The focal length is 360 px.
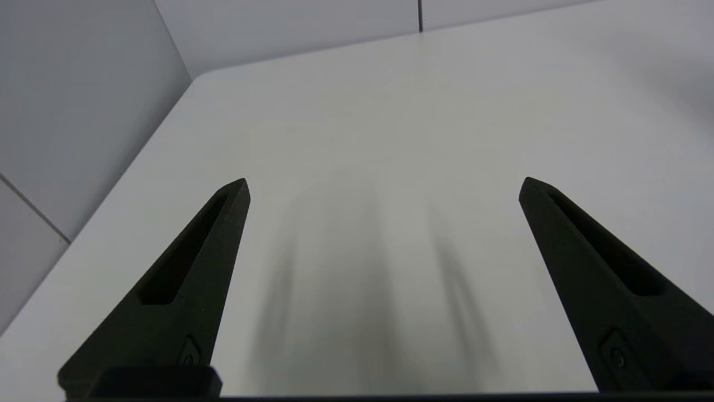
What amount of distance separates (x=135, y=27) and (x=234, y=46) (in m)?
0.15

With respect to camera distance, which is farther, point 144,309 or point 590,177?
point 590,177

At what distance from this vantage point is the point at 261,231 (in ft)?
0.93

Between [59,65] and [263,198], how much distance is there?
0.23 m

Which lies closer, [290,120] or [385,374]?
[385,374]

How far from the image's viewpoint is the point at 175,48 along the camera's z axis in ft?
1.87

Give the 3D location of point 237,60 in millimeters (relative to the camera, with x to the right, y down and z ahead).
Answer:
(-209, -242, 597)

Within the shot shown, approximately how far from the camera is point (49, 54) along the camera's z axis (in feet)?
1.05

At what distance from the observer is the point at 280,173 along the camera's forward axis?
339 millimetres

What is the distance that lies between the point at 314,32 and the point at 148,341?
1.961 ft

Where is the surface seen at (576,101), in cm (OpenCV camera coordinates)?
(21.1, -10.3, 35.2)

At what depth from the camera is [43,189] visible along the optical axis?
0.962ft

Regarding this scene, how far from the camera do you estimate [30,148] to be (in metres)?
0.29

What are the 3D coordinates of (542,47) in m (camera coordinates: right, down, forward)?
(0.233, -0.205, 0.461)

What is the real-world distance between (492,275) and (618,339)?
14.8 cm

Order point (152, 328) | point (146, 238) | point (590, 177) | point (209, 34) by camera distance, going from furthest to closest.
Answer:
point (209, 34) → point (146, 238) → point (590, 177) → point (152, 328)

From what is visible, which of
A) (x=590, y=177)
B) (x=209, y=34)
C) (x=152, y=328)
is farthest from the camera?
(x=209, y=34)

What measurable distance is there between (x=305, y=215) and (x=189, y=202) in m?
0.12

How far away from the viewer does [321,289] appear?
0.23 metres

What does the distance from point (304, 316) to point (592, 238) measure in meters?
0.17

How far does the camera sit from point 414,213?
27.2 centimetres

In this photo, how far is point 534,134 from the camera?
0.32 metres
